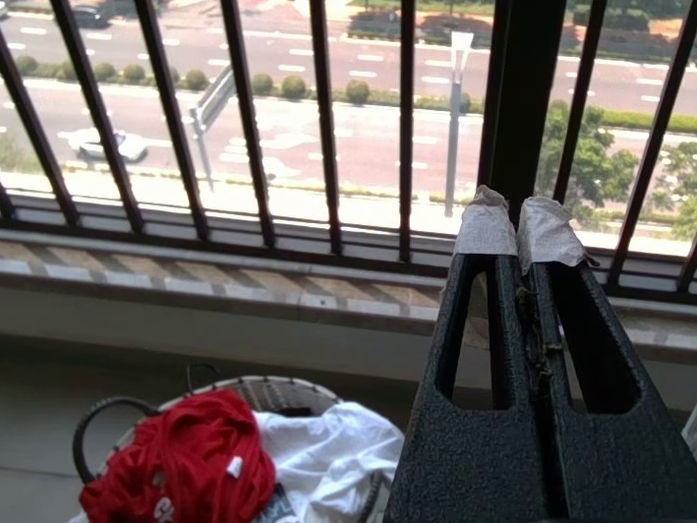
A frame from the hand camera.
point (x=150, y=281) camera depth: 1.37 m
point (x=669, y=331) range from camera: 1.11 m
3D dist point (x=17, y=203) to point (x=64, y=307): 0.24 m
